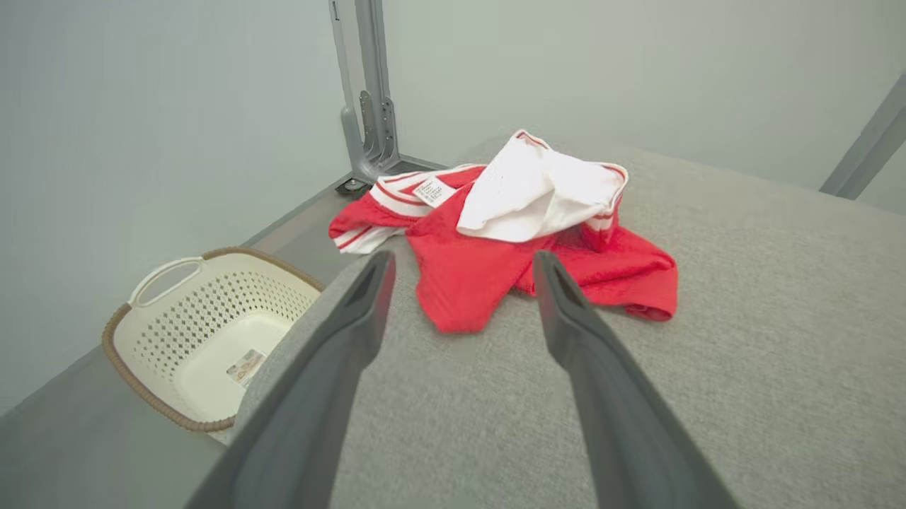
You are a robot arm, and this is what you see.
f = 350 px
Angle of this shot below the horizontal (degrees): 48
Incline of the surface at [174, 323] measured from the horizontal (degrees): 85
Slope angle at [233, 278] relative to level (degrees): 80
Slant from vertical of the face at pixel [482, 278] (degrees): 85
